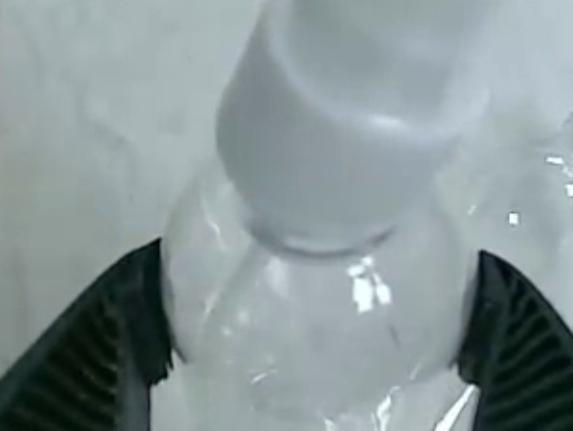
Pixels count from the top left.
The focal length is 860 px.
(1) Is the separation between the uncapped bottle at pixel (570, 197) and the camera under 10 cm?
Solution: Nope.
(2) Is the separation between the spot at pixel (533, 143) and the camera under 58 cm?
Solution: Yep.
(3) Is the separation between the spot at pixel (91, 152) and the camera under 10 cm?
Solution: Nope.
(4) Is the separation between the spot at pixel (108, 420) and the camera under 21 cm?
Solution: Yep.
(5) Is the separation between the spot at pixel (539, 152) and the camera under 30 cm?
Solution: Yep.
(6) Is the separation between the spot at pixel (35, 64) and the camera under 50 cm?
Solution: Yep.
